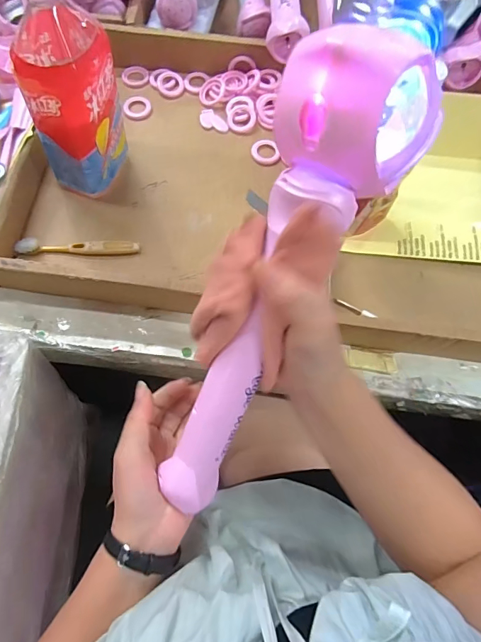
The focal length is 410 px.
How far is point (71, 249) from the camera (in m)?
0.46
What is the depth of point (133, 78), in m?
0.57
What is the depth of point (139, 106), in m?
0.55
